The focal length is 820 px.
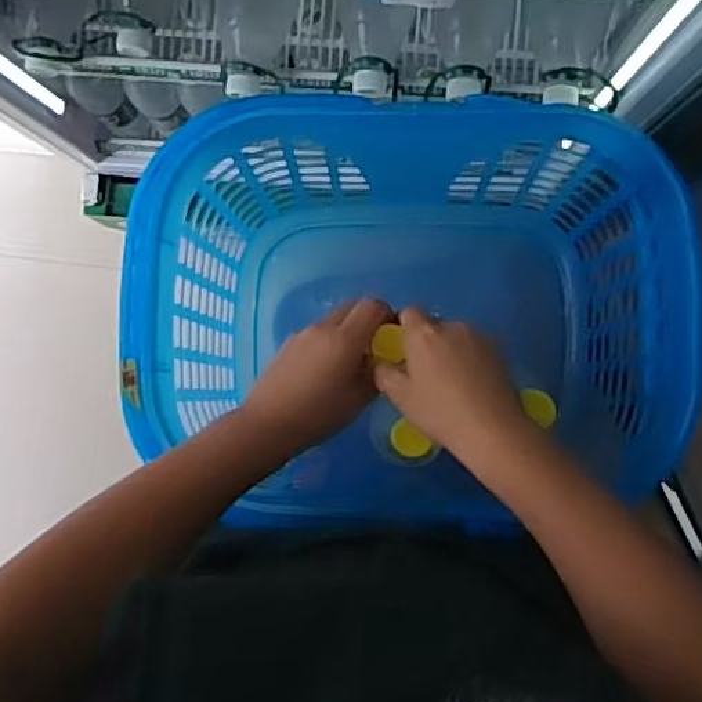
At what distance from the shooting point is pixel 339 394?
0.551 m

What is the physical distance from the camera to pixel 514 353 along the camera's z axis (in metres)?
0.838

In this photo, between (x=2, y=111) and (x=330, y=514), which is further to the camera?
(x=2, y=111)

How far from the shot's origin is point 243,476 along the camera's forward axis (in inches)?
19.59

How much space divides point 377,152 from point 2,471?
1188 mm

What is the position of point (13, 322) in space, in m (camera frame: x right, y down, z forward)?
(-0.649, -0.055, 1.562)

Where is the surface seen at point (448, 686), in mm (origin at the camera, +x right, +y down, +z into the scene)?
(35, 120, 302)

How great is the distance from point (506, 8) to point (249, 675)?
2.307ft

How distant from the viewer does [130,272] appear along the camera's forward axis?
58.2 centimetres

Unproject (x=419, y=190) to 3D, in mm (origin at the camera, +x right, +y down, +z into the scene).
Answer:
(63, -147, 746)

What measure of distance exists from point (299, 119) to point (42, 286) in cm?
114.6

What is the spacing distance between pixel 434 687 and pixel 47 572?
0.208 m

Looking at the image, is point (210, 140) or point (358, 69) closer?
point (210, 140)

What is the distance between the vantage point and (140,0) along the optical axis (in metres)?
0.816

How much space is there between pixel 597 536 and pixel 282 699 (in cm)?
23.1

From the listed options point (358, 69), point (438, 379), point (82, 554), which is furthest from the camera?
point (358, 69)

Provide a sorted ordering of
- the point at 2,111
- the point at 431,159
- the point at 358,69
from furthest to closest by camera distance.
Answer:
1. the point at 2,111
2. the point at 358,69
3. the point at 431,159

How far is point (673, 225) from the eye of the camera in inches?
23.22

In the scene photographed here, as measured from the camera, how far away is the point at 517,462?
0.486 m

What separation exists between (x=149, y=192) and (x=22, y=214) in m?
1.072

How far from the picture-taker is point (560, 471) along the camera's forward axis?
48.0cm

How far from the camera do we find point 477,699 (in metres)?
0.299

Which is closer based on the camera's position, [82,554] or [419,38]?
[82,554]
